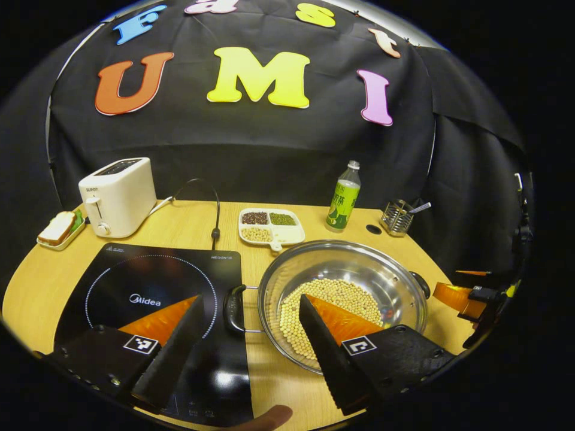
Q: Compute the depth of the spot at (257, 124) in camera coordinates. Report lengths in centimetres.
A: 54.5 centimetres
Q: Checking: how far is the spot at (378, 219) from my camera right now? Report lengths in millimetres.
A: 594 millimetres
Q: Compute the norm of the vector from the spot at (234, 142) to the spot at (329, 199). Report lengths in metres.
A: 0.412 metres
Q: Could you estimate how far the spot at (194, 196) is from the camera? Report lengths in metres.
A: 0.575 metres
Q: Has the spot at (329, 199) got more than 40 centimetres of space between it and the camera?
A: yes
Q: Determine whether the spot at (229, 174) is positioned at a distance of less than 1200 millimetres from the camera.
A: yes
